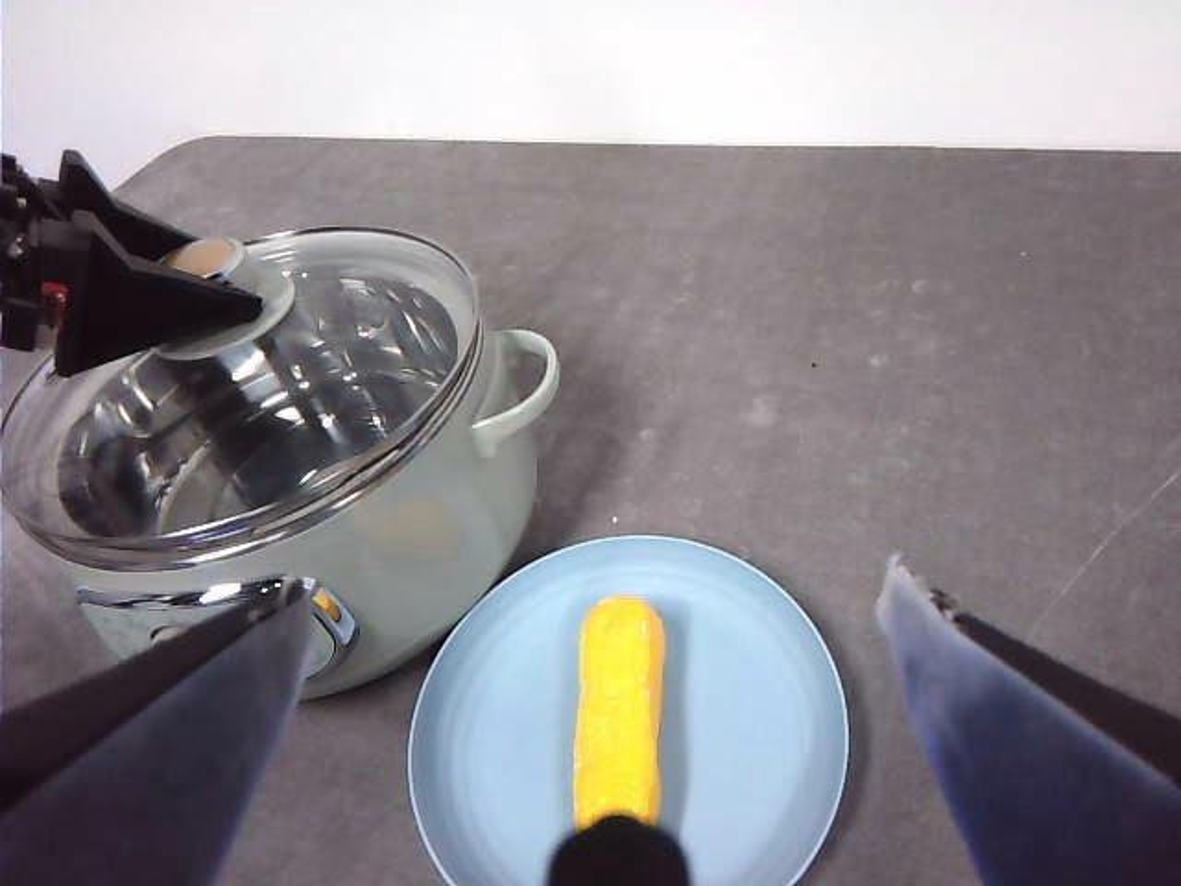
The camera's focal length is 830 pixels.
Looking at the picture, what's the actual width of the corn (centimetres)? Answer: 3.6
Estimate the distance from the camera to the corn. (Unit: centimetres) Answer: 38.5
i need the depth for the light-blue plate
(Unit: centimetres) Answer: 38.8
Whats the length of the corn
(Unit: centimetres) Answer: 9.8
